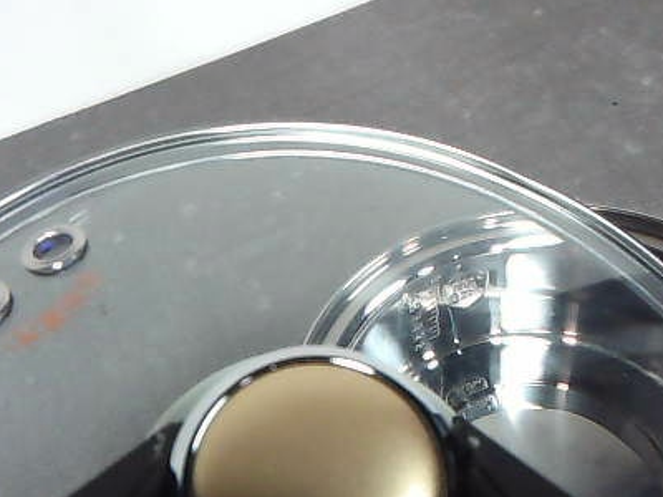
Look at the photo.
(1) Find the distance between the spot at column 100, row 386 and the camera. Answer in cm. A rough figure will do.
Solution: 17 cm.
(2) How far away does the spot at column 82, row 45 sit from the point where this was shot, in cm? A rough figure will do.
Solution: 74 cm.
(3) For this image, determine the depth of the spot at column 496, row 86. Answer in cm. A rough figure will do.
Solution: 72 cm.
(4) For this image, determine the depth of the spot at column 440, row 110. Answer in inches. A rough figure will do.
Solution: 28 in.
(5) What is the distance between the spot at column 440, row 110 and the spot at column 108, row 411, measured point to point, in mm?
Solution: 585 mm.
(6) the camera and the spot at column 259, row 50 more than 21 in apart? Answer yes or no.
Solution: Yes.
